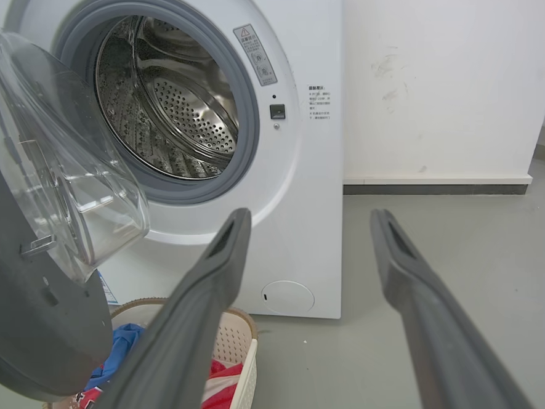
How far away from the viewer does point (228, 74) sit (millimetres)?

448 millimetres

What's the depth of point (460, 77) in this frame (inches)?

34.5 inches

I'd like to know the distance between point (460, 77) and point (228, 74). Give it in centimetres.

80.0 centimetres

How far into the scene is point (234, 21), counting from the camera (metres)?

0.409 metres

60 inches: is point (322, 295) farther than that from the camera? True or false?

false

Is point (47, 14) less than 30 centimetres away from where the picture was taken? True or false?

false

